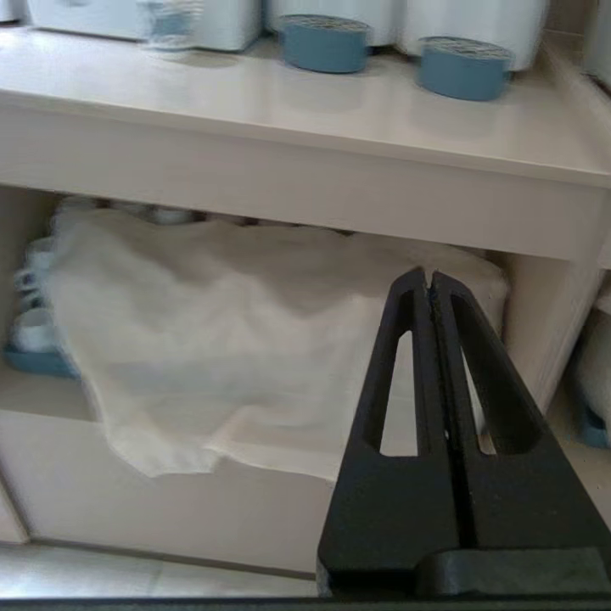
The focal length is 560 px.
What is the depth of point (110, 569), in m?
1.042
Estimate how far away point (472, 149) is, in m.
0.549
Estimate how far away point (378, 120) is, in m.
0.589
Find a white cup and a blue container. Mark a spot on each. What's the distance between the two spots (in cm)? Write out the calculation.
White cup: pixel (35, 329), depth ≈ 86.7 cm
Blue container: pixel (325, 41), depth ≈ 69.7 cm
Gap across the image ≈ 60.2 cm
Depth gap = 86.7 - 69.7 = 17.0 cm
Distance = √(gap across the image² + depth gap²) = √(60.2² + 17.0²) = 62.6 cm
